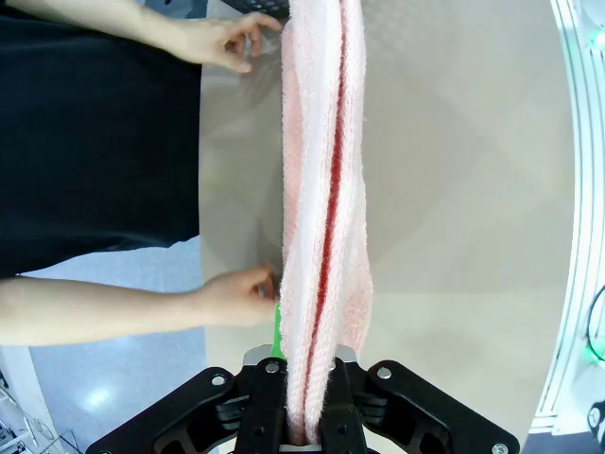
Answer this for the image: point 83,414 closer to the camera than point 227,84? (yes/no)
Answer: no
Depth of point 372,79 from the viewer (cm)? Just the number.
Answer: 45.9
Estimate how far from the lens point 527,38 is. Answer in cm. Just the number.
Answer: 37.8
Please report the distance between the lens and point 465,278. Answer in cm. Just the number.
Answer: 44.9
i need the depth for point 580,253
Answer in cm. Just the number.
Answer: 50.4
